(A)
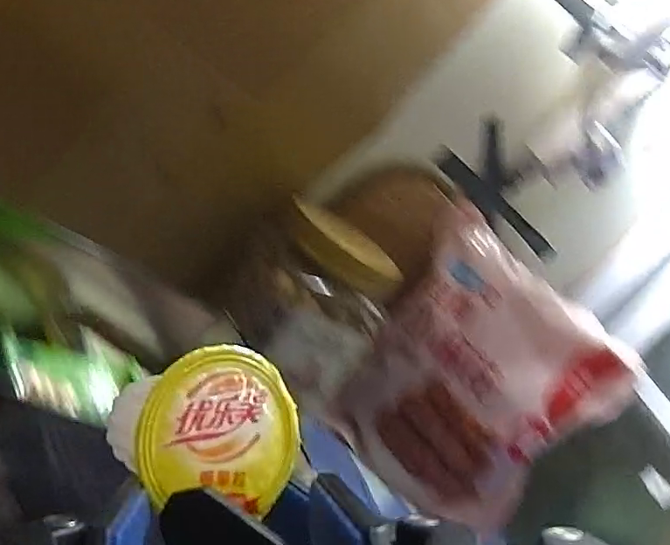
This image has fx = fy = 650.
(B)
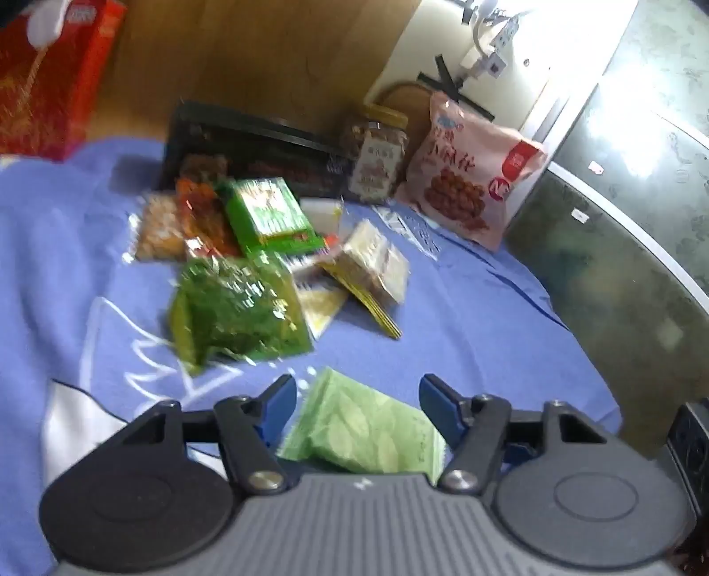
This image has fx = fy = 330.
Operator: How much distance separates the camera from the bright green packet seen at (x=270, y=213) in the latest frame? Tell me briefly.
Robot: That's 22.5 cm.
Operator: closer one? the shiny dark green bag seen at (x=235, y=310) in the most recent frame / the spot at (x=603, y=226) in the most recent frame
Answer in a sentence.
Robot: The shiny dark green bag seen at (x=235, y=310) in the most recent frame is nearer the lens.
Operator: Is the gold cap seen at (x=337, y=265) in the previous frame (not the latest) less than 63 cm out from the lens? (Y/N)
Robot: Y
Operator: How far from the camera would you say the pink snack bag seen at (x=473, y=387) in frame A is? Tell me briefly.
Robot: I'd say 52.0 cm.
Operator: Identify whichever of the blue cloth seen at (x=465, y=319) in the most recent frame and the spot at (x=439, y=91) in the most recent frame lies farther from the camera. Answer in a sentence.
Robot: That would be the spot at (x=439, y=91) in the most recent frame.
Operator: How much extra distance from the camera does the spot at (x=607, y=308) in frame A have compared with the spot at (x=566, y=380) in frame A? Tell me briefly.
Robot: Roughly 19.3 cm.
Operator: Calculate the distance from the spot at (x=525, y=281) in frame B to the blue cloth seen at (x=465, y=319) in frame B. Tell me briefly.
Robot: approx 28.9 cm
